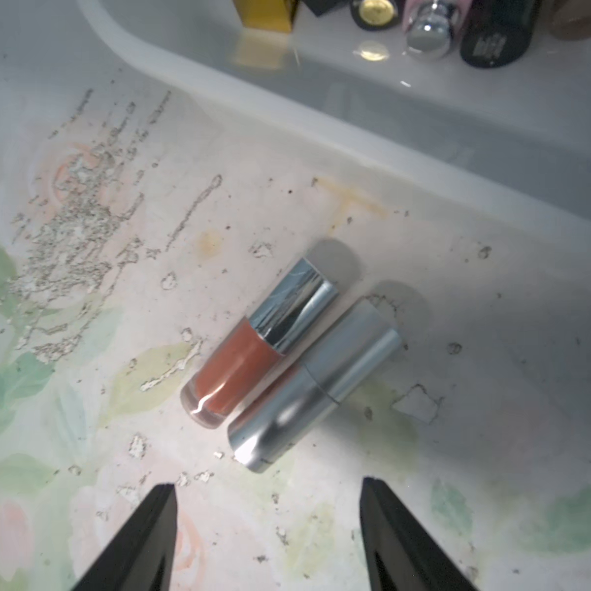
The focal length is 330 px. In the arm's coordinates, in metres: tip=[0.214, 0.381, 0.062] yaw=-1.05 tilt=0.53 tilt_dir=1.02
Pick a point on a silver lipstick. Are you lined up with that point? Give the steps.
Silver lipstick: pixel (315, 389)
Going straight down, the gripper lands at: (284, 450)
Gap right in the image ≈ 0.012 m
Gap up in the image ≈ 0.022 m
Image right, in the arm's axes = (cos(yaw), sin(yaw)) = (cos(-1.05), sin(-1.05)) = (0.498, -0.867)
Image up, in the arm's axes = (-sin(yaw), cos(yaw)) = (0.867, 0.498)
Move = gap right · image right + gap up · image up = 0.012 · (0.498, -0.867) + 0.022 · (0.867, 0.498) = (0.025, 0.001) m
Goal = tip + move = (0.214, 0.381) + (0.025, 0.001) = (0.239, 0.382) m
Length of the move = √(0.025² + 0.001²) = 0.025 m
Lined up (within 0.02 m)? 0.025 ≥ 0.02, so no
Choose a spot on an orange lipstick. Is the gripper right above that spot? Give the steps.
Orange lipstick: pixel (232, 373)
Going straight down, the gripper lands at: (284, 450)
Gap right in the image ≈ -0.020 m
Gap up in the image ≈ 0.027 m
Image right, in the arm's axes = (cos(yaw), sin(yaw)) = (cos(-1.05), sin(-1.05)) = (0.498, -0.867)
Image up, in the arm's axes = (-sin(yaw), cos(yaw)) = (0.867, 0.498)
Move = gap right · image right + gap up · image up = -0.020 · (0.498, -0.867) + 0.027 · (0.867, 0.498) = (0.013, 0.031) m
Goal = tip + move = (0.214, 0.381) + (0.013, 0.031) = (0.227, 0.412) m
Length of the move = √(0.013² + 0.031²) = 0.034 m
Lined up (within 0.02 m)? 0.034 ≥ 0.02, so no
